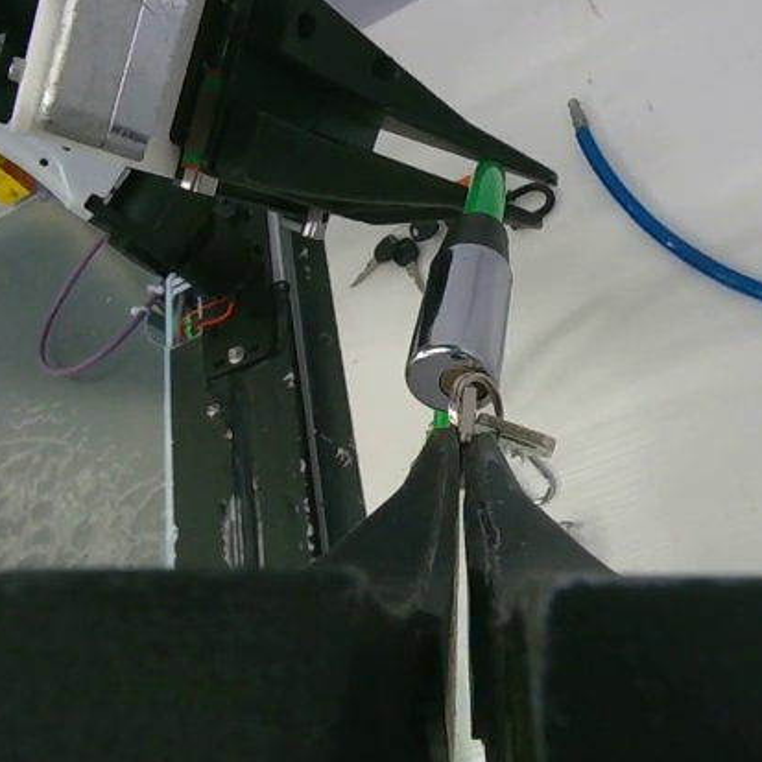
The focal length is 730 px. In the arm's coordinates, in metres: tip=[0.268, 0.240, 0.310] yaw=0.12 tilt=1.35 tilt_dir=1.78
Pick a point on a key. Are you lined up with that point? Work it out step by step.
Key: pixel (469, 406)
Spot straight below the gripper: (678, 617)
Offset right in the picture: about 0.003 m
Offset up in the picture: about 0.008 m
Picture right, in the arm's axes = (cos(yaw), sin(yaw)) = (cos(0.12), sin(0.12)) = (0.993, 0.120)
Picture up, in the arm's axes = (-sin(yaw), cos(yaw)) = (-0.120, 0.993)
Move = offset right * picture right + offset up * picture up = 0.003 * (0.993, 0.120) + 0.008 * (-0.120, 0.993) = (0.002, 0.008) m
New position = tip + move = (0.268, 0.240) + (0.002, 0.008) = (0.270, 0.248) m
Distance to move = sqrt(0.002^2 + 0.008^2) = 0.008 m
Lined up (within 0.02 m)? 0.008 < 0.02, so yes
